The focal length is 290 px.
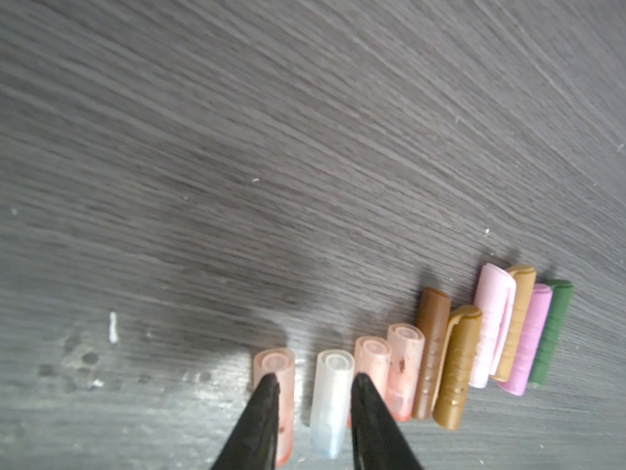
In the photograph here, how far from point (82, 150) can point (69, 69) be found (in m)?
0.020

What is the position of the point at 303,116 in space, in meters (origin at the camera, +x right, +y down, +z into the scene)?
(-0.003, -0.039, 0.101)

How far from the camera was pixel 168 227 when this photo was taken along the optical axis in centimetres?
9.2

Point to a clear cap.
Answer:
(331, 392)

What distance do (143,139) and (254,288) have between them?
0.058m

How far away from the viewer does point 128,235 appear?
8.8 centimetres

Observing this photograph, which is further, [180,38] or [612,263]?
[612,263]

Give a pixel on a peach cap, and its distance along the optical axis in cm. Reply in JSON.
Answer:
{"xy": [275, 361], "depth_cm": 10.8}

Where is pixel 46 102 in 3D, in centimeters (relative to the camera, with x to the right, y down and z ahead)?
(-7.1, -3.3, 7.6)

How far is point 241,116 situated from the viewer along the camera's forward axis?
94mm

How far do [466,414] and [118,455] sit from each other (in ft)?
0.562

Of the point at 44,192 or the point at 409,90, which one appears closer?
the point at 44,192

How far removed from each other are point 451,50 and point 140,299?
0.484ft

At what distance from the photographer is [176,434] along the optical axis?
106 millimetres

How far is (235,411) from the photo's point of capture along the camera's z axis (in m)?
0.113

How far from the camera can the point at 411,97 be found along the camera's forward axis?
115 millimetres

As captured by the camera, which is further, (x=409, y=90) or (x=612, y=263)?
(x=612, y=263)

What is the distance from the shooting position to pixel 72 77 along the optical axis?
0.077m

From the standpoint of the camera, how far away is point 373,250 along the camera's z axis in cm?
12.2
